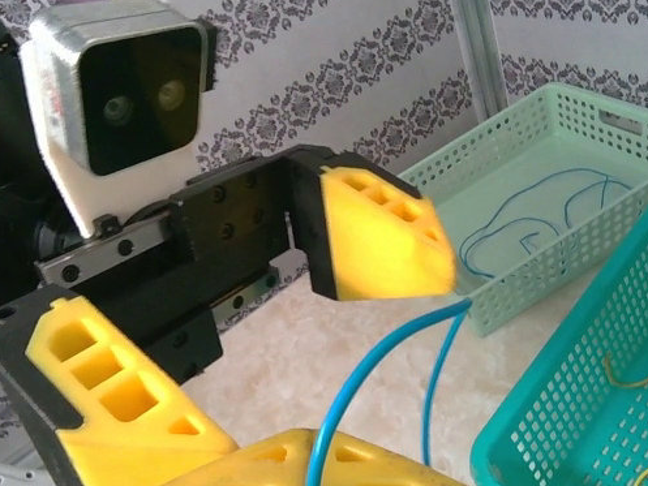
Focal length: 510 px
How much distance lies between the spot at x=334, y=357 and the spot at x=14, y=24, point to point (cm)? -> Around 51.7 cm.
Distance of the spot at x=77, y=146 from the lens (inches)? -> I'd say 5.8 in.
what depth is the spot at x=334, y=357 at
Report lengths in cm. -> The depth is 64.0 cm.
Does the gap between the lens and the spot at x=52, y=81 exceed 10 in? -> No
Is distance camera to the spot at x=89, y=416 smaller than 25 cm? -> Yes
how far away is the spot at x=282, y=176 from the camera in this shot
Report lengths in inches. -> 8.3 in from the camera.
